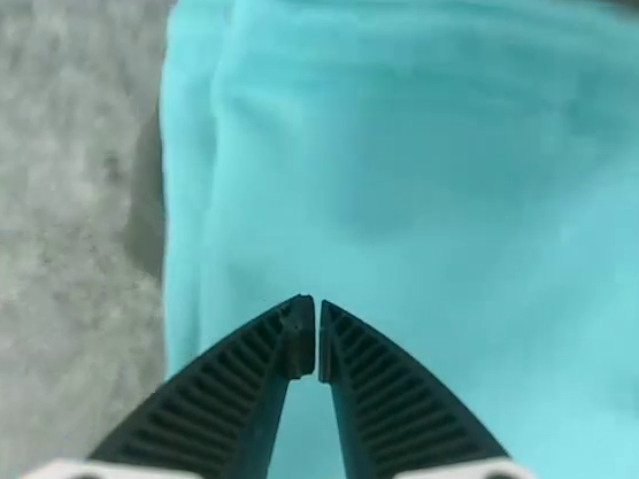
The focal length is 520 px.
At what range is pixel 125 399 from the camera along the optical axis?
21.1 cm

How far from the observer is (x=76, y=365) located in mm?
205

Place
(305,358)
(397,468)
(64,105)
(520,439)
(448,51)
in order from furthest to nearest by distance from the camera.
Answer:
(520,439)
(64,105)
(448,51)
(305,358)
(397,468)

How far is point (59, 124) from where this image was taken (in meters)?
0.168

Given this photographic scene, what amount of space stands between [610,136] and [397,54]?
0.238ft

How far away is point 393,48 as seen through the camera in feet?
0.471

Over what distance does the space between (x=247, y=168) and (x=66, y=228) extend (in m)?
0.071

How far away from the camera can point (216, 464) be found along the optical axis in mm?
82

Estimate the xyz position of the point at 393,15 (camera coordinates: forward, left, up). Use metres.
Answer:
(0.140, -0.020, 0.061)

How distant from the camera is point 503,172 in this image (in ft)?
0.512

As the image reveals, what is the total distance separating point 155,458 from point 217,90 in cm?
10.3

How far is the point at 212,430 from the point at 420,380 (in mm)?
39

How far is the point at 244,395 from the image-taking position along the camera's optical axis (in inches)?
3.85

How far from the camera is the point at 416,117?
15.1 cm

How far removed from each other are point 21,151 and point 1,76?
0.076 ft

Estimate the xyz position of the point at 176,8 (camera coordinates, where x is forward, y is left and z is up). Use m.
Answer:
(0.153, 0.042, 0.068)

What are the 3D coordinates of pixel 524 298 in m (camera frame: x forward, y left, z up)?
(0.172, -0.069, -0.020)

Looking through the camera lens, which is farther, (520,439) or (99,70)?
(520,439)

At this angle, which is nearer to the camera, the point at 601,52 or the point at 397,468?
the point at 397,468

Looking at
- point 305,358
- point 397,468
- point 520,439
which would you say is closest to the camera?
point 397,468

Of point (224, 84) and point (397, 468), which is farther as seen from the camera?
point (224, 84)

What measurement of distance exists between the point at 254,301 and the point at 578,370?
11.7cm

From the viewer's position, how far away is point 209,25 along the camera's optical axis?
0.484ft
